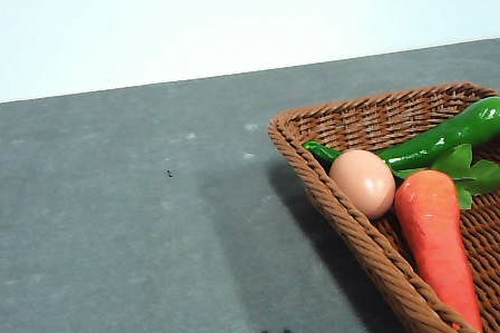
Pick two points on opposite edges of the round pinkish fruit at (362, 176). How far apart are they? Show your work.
Actual size ≈ 5.3 cm
Edge pixels: (340, 154), (391, 205)
Size in the image = sqrt((391 - 340)^2 + (205 - 154)^2) = 72 px
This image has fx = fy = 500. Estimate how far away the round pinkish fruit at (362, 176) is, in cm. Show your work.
Depth = focal length * actual size / size in the image = 500 * 5.3 / 72 = 36.8 cm
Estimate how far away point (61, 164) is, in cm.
50.2
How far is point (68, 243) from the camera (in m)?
0.38
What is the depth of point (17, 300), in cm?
33.1
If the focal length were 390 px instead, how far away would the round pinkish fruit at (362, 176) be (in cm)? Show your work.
Depth = focal length * actual size / size in the image = 390 * 5.3 / 72 = 28.7 cm
